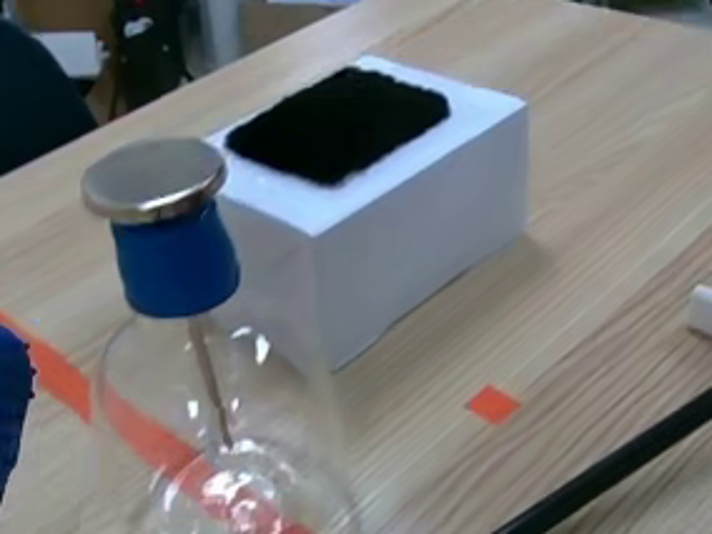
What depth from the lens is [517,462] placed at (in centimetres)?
41.1

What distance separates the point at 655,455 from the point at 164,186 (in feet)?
0.714

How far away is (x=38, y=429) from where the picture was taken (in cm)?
45.1

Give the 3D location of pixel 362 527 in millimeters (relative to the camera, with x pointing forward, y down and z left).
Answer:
(388, 105, -2)

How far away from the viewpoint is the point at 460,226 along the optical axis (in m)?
0.507

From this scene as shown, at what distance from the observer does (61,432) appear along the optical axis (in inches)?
17.65

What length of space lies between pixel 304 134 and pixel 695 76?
1.125 ft

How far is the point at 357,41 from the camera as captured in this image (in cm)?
80.2

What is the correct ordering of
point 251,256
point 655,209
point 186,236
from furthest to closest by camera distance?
point 655,209 → point 251,256 → point 186,236

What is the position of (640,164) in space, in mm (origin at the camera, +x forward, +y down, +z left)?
(607, -61, -171)

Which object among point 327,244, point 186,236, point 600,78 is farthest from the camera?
point 600,78

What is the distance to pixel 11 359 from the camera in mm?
109

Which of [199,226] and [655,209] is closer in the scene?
[199,226]

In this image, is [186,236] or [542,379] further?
[542,379]

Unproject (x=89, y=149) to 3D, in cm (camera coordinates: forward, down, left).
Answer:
(68.5, -8.0, 18.4)

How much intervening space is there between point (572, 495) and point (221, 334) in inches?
5.82

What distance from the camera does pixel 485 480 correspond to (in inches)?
15.90

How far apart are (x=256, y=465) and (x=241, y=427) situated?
0.017 metres

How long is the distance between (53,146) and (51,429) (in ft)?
1.177

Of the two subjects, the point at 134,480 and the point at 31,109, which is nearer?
the point at 134,480

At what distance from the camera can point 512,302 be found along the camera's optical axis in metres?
0.504

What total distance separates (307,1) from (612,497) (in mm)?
2175

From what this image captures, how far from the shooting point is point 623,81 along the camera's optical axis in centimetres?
70.5
